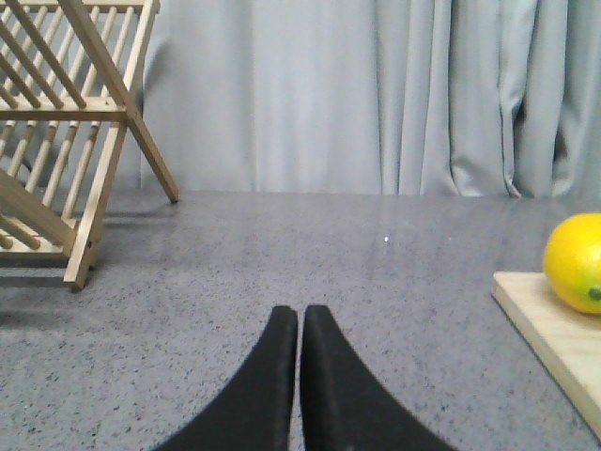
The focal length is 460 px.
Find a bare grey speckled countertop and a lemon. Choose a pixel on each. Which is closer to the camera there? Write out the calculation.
Bare grey speckled countertop: at (282, 253), depth ~ 48.0 cm
Lemon: at (575, 260), depth ~ 30.7 cm
Depths: 30.7 < 48.0
Closer to the camera: lemon
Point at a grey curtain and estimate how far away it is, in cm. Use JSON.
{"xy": [377, 93], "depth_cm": 67.9}
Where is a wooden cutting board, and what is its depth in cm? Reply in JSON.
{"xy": [553, 328], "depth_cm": 30.7}
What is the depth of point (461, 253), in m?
0.48
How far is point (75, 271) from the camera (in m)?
0.39
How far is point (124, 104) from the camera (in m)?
0.46
